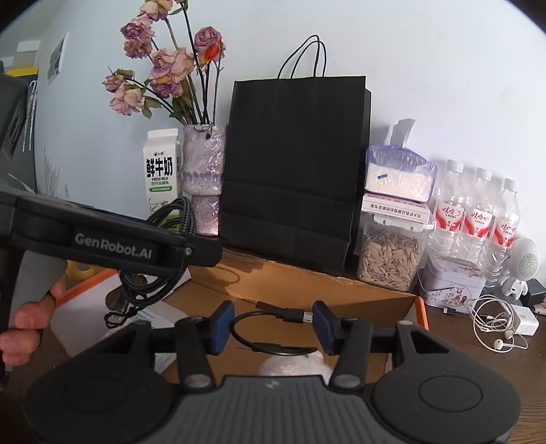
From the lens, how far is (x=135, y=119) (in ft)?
2.255

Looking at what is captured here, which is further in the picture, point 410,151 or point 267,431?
point 410,151

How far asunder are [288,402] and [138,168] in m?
0.890

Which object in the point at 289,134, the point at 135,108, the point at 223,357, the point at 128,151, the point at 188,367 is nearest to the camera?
the point at 188,367

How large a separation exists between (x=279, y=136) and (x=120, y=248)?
0.363m

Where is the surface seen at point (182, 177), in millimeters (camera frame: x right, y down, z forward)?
(-193, -148, 503)

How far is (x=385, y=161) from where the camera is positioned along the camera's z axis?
310 millimetres

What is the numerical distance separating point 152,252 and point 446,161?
47.7cm

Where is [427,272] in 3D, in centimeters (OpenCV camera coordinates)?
(24.6, 4.1, 35.2)

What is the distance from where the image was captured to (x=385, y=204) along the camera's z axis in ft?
1.022

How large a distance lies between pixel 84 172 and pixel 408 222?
133.8 centimetres

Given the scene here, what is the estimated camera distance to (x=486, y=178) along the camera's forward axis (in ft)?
1.042

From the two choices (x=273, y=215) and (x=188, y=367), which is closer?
(x=188, y=367)

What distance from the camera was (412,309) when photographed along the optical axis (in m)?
0.237

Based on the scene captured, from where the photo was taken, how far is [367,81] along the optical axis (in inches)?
15.00

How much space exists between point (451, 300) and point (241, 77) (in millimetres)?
606

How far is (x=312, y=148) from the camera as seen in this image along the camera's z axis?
376mm

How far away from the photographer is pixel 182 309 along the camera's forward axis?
308 mm

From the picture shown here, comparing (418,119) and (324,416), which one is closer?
(324,416)

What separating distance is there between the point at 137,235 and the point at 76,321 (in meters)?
0.197

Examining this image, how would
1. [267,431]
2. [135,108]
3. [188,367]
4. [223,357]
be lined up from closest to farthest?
[267,431] → [188,367] → [223,357] → [135,108]

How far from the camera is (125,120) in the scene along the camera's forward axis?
2.345 ft

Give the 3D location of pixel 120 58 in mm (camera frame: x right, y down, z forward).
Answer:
(-587, -724, 636)
